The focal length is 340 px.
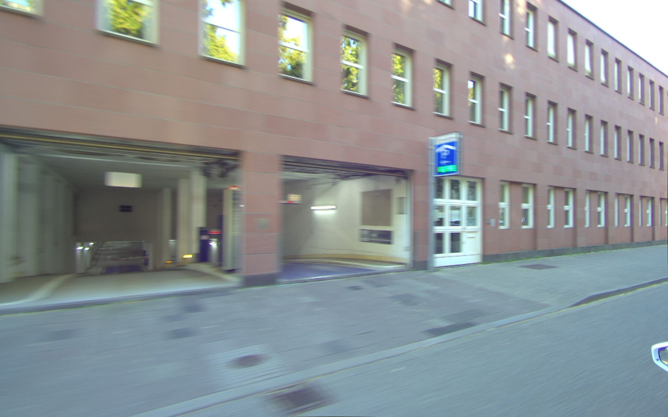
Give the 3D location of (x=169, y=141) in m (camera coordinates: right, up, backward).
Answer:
(-2.84, 1.15, -5.84)

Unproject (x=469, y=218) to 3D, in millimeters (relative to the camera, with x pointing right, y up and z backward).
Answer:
(4062, -221, -10482)

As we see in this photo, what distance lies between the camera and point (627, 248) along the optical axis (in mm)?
14838

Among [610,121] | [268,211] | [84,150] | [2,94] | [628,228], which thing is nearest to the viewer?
[2,94]

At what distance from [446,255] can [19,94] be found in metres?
9.51

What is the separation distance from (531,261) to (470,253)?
199 centimetres

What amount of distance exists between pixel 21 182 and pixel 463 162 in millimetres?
12270

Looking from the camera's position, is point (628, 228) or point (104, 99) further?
point (628, 228)

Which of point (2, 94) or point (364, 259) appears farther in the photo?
point (364, 259)

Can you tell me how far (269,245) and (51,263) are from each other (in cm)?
1058

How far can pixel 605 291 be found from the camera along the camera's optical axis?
698 centimetres

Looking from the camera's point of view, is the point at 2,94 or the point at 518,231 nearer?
the point at 2,94

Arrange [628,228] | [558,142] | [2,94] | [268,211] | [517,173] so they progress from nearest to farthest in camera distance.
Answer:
[2,94] < [268,211] < [517,173] < [558,142] < [628,228]

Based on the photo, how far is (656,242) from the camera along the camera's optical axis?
17.9 m

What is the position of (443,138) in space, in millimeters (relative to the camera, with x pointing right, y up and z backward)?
(2627, 1720, -8449)

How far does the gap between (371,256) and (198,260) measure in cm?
520

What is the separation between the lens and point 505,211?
1144 centimetres

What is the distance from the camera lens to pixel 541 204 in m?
12.4

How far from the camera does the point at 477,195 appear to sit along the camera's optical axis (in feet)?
34.9

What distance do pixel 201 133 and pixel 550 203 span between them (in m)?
12.7

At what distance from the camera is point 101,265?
99.6 feet

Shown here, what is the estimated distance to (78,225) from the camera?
2202 centimetres

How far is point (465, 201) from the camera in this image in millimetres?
10323
